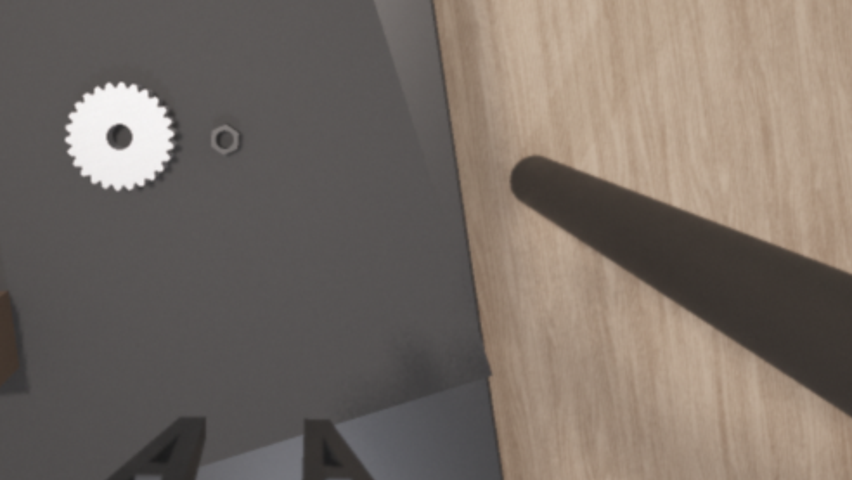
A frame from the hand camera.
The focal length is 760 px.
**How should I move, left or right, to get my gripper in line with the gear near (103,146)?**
left

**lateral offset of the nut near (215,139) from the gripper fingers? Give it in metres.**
0.038 m left

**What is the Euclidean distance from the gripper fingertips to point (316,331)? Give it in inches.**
about 9.6 in

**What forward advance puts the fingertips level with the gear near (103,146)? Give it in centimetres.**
about 22.5 cm

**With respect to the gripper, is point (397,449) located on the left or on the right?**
right

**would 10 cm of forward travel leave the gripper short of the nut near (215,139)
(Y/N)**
Y

